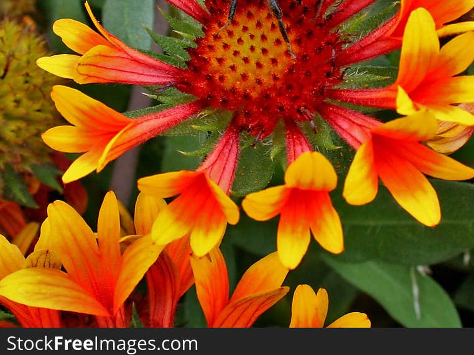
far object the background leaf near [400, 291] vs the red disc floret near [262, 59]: The background leaf.
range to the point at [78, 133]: 13.1 centimetres.
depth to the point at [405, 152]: 12.5 centimetres.
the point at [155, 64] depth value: 14.1 centimetres.
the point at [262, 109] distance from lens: 13.9 centimetres.
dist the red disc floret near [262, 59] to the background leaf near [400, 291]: 4.5 centimetres.
